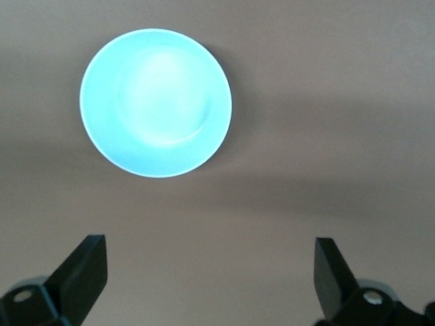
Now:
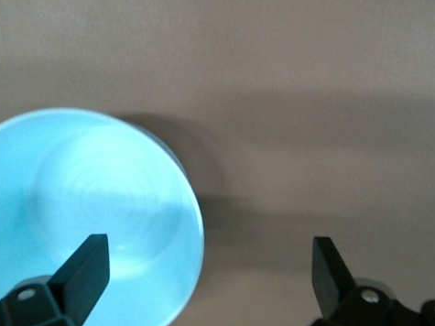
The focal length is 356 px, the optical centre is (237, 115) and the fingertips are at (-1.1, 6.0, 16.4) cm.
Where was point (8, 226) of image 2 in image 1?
[108, 105]
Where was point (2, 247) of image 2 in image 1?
[105, 116]
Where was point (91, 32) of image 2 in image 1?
out of view
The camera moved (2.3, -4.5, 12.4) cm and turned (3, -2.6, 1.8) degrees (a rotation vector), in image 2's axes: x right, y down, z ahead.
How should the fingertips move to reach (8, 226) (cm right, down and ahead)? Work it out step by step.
Same point in image 1: (108, 105)
Lens distortion: small
With the camera's turn undone = (108, 105) rotated by (-3, 2.6, -1.8) degrees = (126, 127)
Shift in x = 126 - 8 = 118 px
Pixels from centre = 126 - 237 = -111 px
Depth = (focal length × move right - pixels from centre × move ahead) / shift = (356 × 2.3 - (-111) × 12.4) / 118 = (818.8 - (-1376.4)) / 118 = 2195.2 / 118 = 18.6 cm
Right of the camera ≈ -12.1 cm
Down from the camera ≈ 5.9 cm
From the fingertips = (right, down, depth) - fingertips = (-12.1, 5.9, 18.6) - (-1.1, 6.0, 16.4) = (-11.0, -0.1, 2.2) cm
Between the fingers? no
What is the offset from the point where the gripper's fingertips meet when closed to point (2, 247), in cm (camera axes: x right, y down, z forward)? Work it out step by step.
Same point in image 1: (105, 116)
Lens distortion: small
With the camera's turn undone = (105, 116) rotated by (-3, 2.6, -1.8) degrees = (123, 138)
Shift in x = 123 - 2 = 121 px
Pixels from centre = 123 - 237 = -114 px
Depth = (focal length × move right - pixels from centre × move ahead) / shift = (356 × 2.3 - (-114) × 12.4) / 121 = (818.8 - (-1413.6)) / 121 = 2232.4 / 121 = 18.4 cm
Right of the camera ≈ -12.3 cm
Down from the camera ≈ 6.9 cm
From the fingertips = (right, down, depth) - fingertips = (-12.3, 6.9, 18.4) - (-1.1, 6.0, 16.4) = (-11.2, 0.9, 2.0) cm
Between the fingers? no
